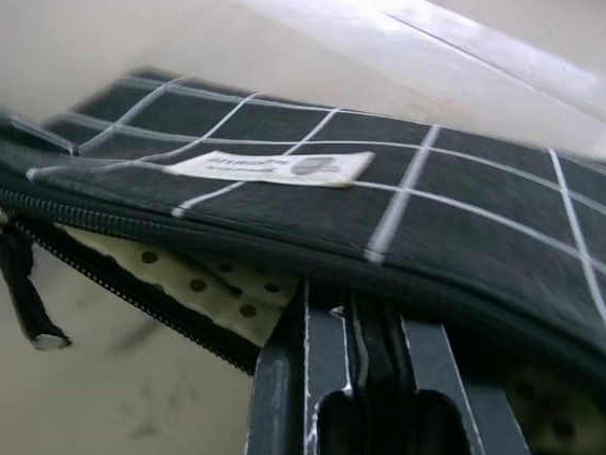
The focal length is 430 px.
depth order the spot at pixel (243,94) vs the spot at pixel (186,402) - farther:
The spot at pixel (243,94).
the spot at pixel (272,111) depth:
150 mm.
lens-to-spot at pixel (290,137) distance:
130 mm.
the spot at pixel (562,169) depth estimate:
121 mm.
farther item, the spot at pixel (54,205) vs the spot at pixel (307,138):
The spot at pixel (307,138).
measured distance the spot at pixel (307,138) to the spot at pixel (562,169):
75 mm.
